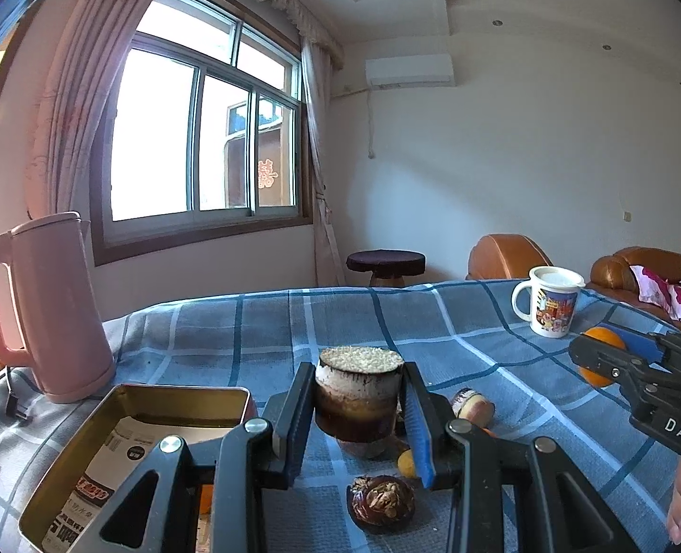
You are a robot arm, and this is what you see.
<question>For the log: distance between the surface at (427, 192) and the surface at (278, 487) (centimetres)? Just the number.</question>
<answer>261.9</answer>
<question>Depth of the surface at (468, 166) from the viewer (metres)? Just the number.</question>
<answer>2.247</answer>
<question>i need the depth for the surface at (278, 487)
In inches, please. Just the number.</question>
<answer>2.5</answer>
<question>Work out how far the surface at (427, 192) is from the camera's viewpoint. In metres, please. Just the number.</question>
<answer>2.429</answer>
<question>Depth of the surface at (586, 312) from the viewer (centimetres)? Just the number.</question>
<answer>37.4</answer>
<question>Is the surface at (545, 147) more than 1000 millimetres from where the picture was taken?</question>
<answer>Yes.</answer>
